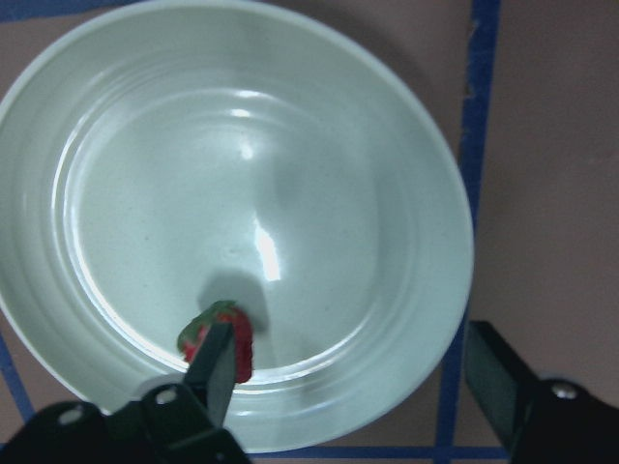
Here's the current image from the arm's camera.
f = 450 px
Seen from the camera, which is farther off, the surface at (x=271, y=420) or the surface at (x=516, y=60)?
The surface at (x=271, y=420)
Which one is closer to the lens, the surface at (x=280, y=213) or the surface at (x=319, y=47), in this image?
The surface at (x=319, y=47)
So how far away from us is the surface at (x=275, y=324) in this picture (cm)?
21.4 centimeters
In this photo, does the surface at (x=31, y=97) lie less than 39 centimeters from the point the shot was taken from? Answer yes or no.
Yes
